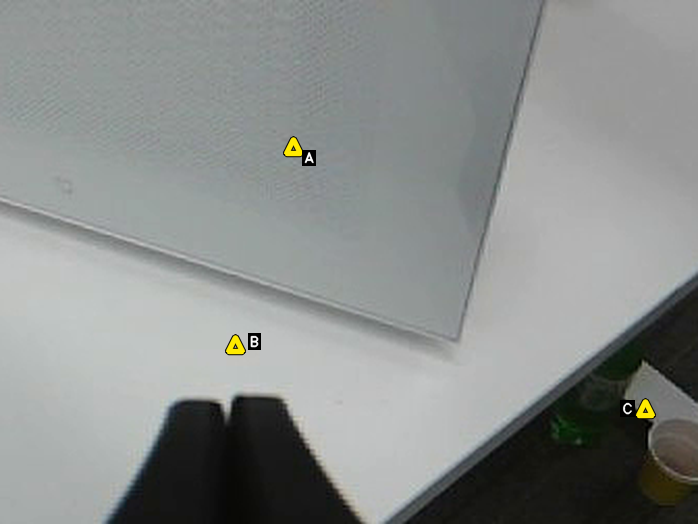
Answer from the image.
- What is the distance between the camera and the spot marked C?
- The depth is 1282 millimeters.
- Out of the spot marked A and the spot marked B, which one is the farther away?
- The spot marked B is further away.
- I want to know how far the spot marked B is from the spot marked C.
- About 950 millimeters, straight-line.
